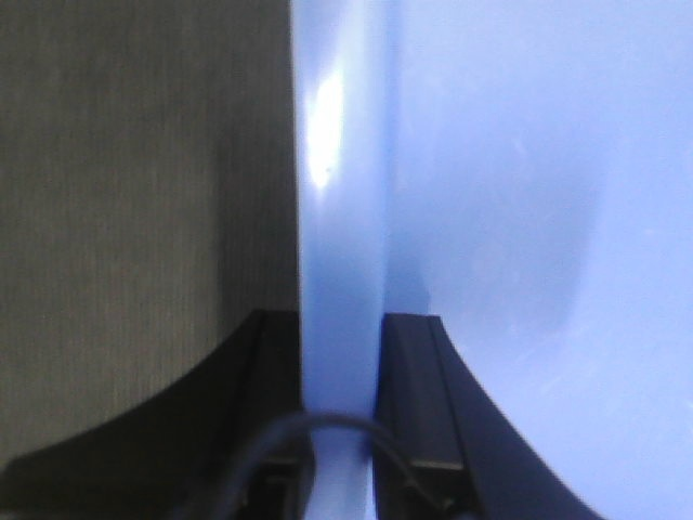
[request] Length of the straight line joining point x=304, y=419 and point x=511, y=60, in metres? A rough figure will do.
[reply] 0.10
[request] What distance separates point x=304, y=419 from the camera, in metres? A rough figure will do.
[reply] 0.08
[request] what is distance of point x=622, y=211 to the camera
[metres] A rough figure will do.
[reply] 0.14
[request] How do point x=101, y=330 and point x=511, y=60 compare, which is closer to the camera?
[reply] point x=511, y=60
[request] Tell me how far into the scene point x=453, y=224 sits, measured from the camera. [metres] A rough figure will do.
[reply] 0.14
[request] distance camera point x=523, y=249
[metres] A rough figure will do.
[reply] 0.14
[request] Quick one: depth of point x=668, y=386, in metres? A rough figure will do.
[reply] 0.15
